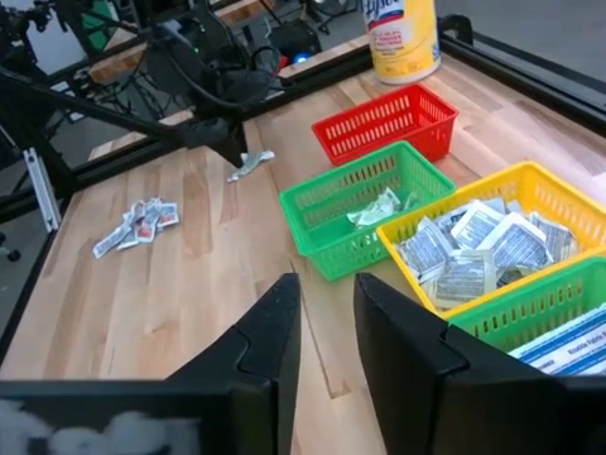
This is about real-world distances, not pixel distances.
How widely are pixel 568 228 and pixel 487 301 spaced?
0.12 metres

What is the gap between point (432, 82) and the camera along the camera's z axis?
0.64 meters

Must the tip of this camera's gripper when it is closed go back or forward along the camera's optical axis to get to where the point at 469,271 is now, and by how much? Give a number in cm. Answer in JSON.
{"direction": "forward", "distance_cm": 20.6}

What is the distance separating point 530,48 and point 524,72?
2291 mm

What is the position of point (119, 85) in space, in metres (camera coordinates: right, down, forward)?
(-0.769, -0.595, 1.690)

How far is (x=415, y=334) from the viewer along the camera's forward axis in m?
0.07

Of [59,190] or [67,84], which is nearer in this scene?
[59,190]

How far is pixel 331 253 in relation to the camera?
0.37 meters

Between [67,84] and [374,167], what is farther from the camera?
[67,84]

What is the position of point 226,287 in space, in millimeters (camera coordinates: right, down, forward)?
(-84, 66, 451)

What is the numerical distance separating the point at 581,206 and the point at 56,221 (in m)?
0.74

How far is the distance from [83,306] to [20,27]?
1.75 m

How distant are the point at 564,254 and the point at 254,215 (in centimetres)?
34.6

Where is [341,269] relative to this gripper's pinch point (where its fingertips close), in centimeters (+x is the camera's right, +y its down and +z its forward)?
(2.8, 2.2, 28.5)

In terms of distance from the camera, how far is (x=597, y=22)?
2390mm

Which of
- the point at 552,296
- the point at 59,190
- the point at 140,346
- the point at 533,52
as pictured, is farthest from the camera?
the point at 533,52

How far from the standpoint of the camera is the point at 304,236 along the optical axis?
430 millimetres

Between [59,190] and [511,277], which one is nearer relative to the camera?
[511,277]

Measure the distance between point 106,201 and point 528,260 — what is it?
2.132ft

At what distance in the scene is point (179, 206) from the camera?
0.61 meters

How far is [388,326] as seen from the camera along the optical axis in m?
0.09

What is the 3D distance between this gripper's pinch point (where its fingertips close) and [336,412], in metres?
0.24

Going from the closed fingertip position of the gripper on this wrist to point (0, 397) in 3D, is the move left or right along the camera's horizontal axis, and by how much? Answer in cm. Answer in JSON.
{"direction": "left", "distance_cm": 3.4}

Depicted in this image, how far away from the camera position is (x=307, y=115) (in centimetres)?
69.8

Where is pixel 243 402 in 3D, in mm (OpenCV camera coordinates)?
(-5, 16, 37)

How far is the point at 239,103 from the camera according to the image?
55.2 centimetres

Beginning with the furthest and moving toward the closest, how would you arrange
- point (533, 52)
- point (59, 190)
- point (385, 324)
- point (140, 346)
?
point (533, 52) → point (59, 190) → point (140, 346) → point (385, 324)
